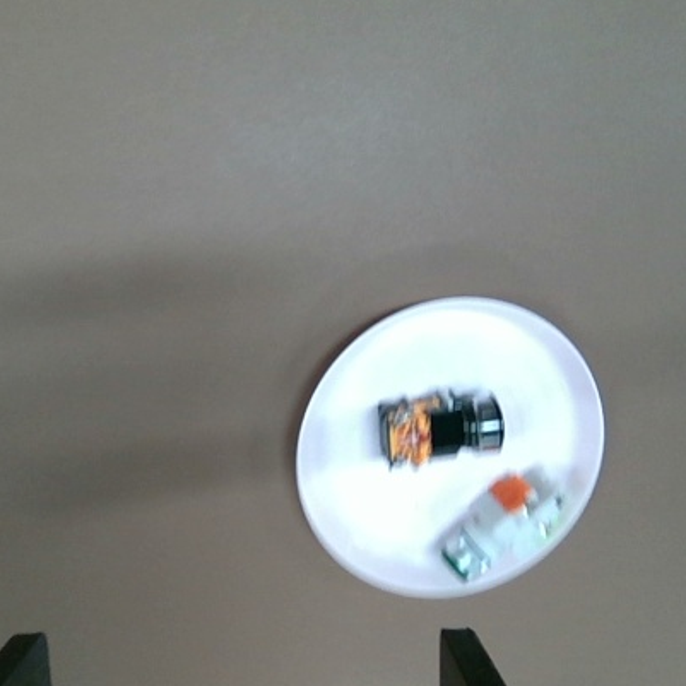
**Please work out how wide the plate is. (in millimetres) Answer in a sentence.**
It's about 186 mm across.

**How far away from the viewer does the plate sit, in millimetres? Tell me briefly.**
Roughly 411 mm from the viewpoint.

